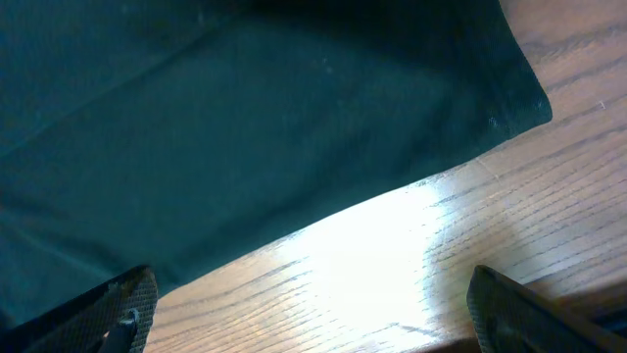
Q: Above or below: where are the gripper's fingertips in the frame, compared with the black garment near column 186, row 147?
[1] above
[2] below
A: 2
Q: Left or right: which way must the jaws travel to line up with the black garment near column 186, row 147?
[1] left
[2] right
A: 1
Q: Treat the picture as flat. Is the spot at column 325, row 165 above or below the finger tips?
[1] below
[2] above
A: 2
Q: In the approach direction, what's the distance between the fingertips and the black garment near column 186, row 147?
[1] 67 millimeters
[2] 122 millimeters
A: 2
